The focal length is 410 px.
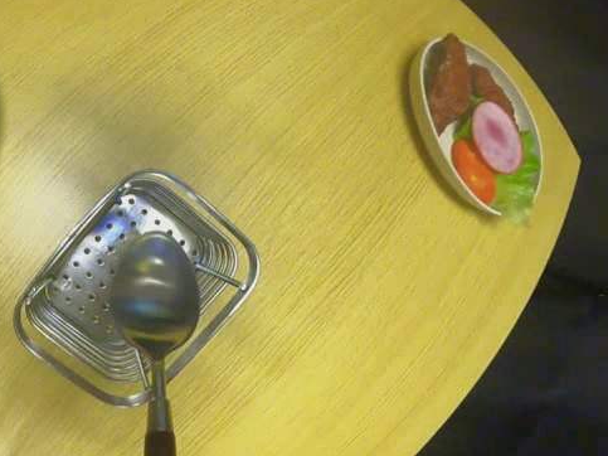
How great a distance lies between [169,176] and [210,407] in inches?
7.67

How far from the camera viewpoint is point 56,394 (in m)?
0.223

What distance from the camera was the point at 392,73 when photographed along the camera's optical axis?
363 millimetres

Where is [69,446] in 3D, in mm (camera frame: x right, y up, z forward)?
(-163, -180, 222)

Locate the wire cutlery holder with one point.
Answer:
(69, 325)

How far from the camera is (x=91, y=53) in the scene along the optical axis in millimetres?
249

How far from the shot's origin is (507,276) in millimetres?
422

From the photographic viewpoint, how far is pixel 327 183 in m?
0.325

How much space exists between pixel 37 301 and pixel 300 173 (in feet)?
0.710

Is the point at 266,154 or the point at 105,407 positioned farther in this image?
the point at 266,154

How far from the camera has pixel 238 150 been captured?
0.964ft

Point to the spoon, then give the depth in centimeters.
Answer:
(155,296), 16.3 centimeters

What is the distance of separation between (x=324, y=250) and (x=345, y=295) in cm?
4.5

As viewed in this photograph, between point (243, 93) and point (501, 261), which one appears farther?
point (501, 261)

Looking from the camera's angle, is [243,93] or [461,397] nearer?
[243,93]

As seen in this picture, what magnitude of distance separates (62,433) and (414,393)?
315 mm

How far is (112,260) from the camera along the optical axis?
24.4 cm

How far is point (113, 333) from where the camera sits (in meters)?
0.243

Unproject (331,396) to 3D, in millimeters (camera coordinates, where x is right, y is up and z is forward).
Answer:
(30, -155, 318)
